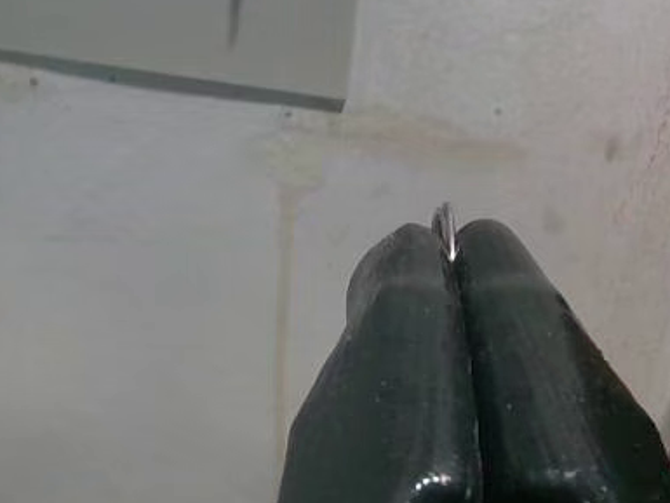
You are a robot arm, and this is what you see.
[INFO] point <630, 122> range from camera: 43.8 centimeters.
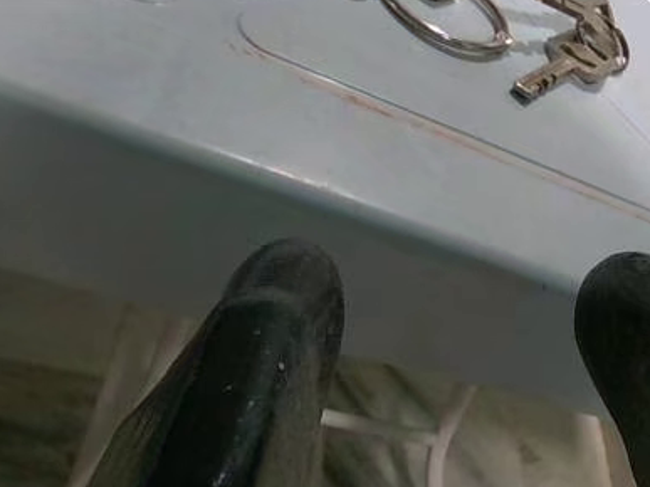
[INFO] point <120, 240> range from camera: 12.9 centimeters.
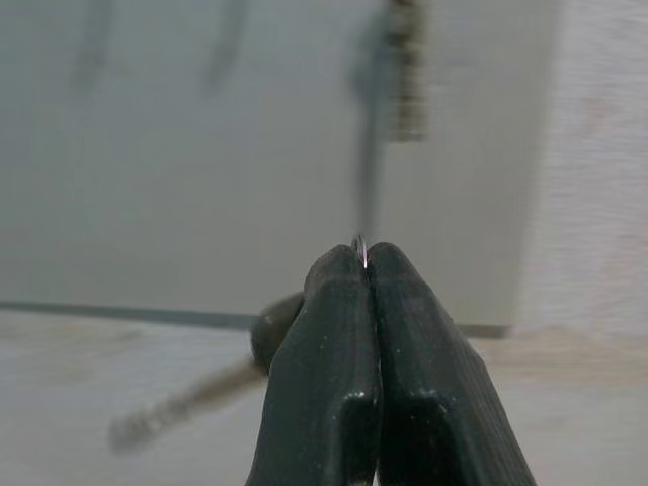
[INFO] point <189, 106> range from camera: 20.0 centimeters.
